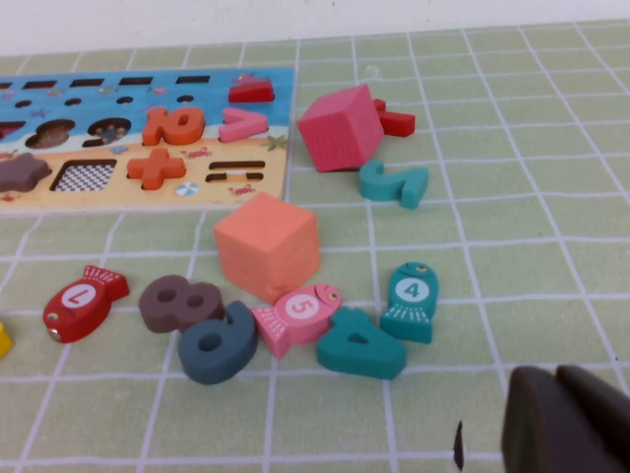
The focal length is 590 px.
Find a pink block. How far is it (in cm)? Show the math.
Pixel: (340, 127)
Opposite edges: (328, 94), (354, 168)
Apparent size = sqrt((354 - 328)^2 + (168 - 94)^2) = 78 px
Real size ≈ 6.0 cm
Distance from the camera = focal length * real size / apparent size = 590 * 6.0 / 78 = 45.4 cm
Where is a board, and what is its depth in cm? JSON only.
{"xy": [82, 122], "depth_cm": 50.6}
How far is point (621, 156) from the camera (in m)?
0.454
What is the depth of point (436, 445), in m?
0.284
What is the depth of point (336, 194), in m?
0.427
